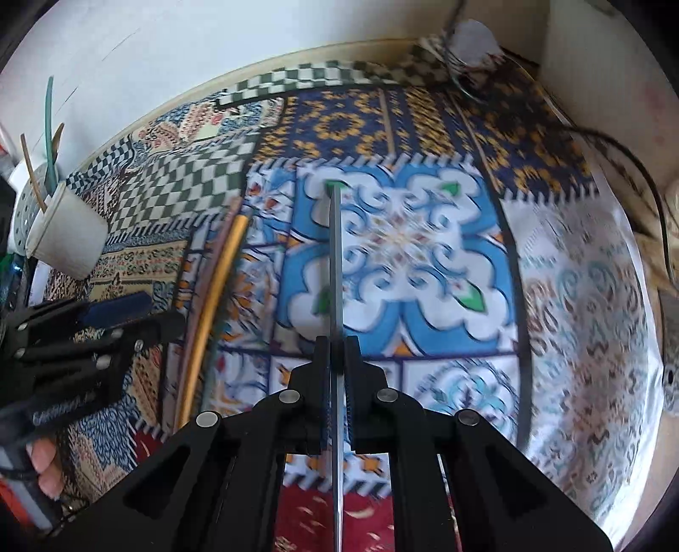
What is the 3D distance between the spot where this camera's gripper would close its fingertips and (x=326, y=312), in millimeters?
21

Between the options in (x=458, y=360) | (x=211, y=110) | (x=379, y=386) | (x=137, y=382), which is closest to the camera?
(x=379, y=386)

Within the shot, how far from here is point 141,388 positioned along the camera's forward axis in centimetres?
14.1

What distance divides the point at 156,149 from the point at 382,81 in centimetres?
28.7

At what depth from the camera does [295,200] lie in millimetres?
169

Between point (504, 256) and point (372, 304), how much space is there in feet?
0.272

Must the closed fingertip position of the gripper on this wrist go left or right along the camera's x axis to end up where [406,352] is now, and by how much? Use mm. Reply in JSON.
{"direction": "right", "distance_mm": 35}

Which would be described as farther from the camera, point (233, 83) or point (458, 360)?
point (233, 83)

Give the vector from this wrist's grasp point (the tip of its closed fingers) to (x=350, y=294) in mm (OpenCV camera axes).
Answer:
(8, -29, 7)

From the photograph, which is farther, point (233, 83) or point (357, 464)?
point (233, 83)

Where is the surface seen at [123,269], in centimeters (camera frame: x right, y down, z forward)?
(-19.4, -1.1, 18.7)

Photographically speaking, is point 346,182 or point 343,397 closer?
point 343,397

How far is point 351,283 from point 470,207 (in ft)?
0.293

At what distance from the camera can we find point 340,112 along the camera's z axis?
7.94 inches

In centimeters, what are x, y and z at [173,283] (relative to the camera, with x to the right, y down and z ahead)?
(-11.6, 0.2, 16.7)

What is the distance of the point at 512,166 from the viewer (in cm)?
15.0

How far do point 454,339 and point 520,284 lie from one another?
5.3 cm

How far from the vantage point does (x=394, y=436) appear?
0.213 feet

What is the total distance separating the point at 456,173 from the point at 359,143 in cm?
7.6

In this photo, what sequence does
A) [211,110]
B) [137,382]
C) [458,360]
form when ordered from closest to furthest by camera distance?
[458,360], [137,382], [211,110]

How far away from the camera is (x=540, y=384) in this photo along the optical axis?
9.7cm

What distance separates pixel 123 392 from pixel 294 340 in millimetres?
154

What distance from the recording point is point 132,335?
104mm

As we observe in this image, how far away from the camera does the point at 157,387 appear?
0.140 meters

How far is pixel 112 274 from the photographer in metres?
0.189

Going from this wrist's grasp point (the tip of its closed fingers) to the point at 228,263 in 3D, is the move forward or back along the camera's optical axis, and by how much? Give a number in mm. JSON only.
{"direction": "forward", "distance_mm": 30}

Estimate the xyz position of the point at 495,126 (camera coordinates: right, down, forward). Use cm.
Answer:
(14.4, -13.6, 16.8)
